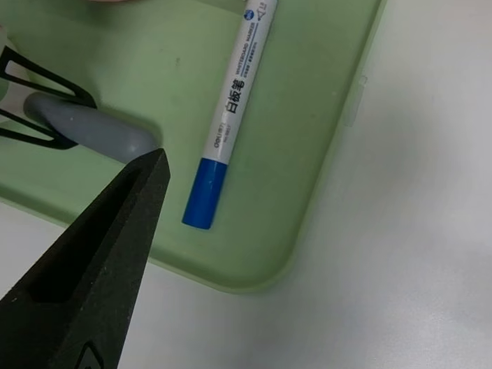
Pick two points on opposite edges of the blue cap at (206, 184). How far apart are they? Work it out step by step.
Physical size ≈ 3.8 cm
Endpoints: (195, 226), (214, 160)
Size in pixels = √((214 - 195)² + (226 - 160)²) = 69 px
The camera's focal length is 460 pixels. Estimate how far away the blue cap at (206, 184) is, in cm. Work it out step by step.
Distance from the camera = focal length × physical size / size in pixels = 460 × 3.8 / 69 = 25.3 cm
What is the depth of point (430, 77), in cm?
25.7
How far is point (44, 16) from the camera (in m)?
0.290
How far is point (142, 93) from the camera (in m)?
0.276
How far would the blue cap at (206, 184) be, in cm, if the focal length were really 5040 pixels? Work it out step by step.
Distance from the camera = focal length × physical size / size in pixels = 5040 × 3.8 / 69 = 277.6 cm
